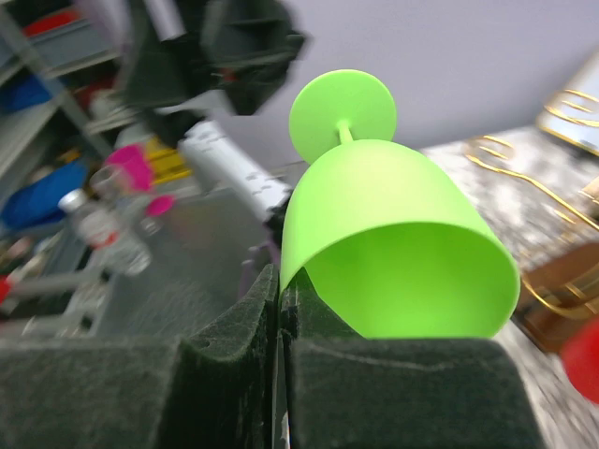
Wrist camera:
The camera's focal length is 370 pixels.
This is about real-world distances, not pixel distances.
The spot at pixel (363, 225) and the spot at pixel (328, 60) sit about 28.1 in from each other.
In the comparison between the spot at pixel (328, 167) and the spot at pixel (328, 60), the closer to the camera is the spot at pixel (328, 167).
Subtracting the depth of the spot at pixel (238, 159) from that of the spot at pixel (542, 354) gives -5.0 in.
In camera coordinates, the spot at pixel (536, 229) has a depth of 24.5 in.
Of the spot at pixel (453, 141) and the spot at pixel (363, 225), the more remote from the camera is the spot at pixel (453, 141).
